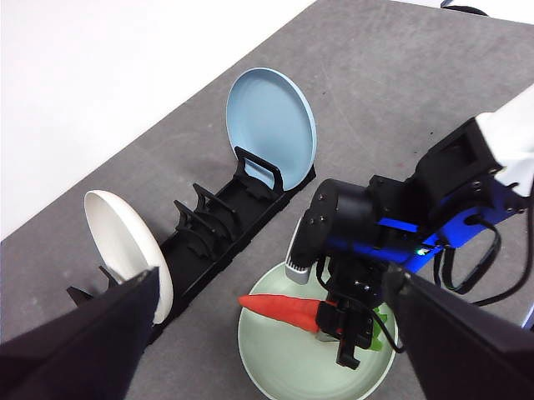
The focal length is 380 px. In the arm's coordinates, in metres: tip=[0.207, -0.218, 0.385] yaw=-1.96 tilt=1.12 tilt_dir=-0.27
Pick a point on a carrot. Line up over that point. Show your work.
Carrot: at (279, 307)
Where the gripper would land: below the image
Offset right in the image ≈ -0.057 m
Offset up in the image ≈ 0.126 m
Image right, in the arm's axes = (cos(yaw), sin(yaw)) = (cos(-1.96), sin(-1.96)) = (-0.379, -0.925)
Image up, in the arm's axes = (-sin(yaw), cos(yaw)) = (0.925, -0.379)
Move = offset right × image right + offset up × image up = -0.057 × (-0.379, -0.925) + 0.126 × (0.925, -0.379) = (0.138, 0.005) m
New position = tip + move = (0.207, -0.218) + (0.138, 0.005) = (0.345, -0.213) m
Distance to move = √(0.138² + 0.005²) = 0.138 m
Lined up before the move (within 0.02 m)? 0.138 ≥ 0.02, so no
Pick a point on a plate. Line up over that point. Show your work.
Plate: at (279, 362)
Where the gripper would land: below the image
Offset right in the image ≈ -0.080 m
Offset up in the image ≈ 0.102 m
Image right, in the arm's axes = (cos(yaw), sin(yaw)) = (cos(-1.96), sin(-1.96)) = (-0.379, -0.925)
Image up, in the arm's axes = (-sin(yaw), cos(yaw)) = (0.925, -0.379)
Move = offset right × image right + offset up × image up = -0.080 × (-0.379, -0.925) + 0.102 × (0.925, -0.379) = (0.125, 0.035) m
New position = tip + move = (0.207, -0.218) + (0.125, 0.035) = (0.332, -0.183) m
Distance to move = √(0.125² + 0.035²) = 0.130 m
Lined up before the move (within 0.02 m)? 0.130 ≥ 0.02, so no
